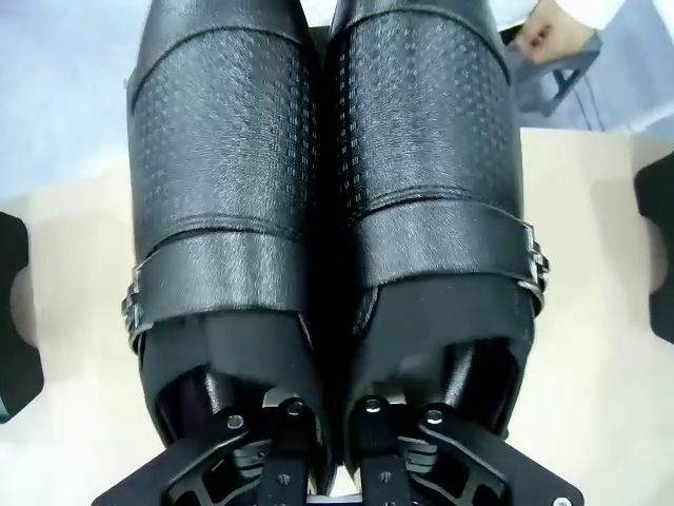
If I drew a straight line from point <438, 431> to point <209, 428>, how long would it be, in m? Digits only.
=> 0.063
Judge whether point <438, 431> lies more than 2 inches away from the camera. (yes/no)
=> Yes.
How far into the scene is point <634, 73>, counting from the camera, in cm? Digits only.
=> 120.4
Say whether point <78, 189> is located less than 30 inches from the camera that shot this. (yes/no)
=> Yes.
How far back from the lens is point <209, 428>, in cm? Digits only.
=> 9.5
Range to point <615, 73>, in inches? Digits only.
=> 47.2
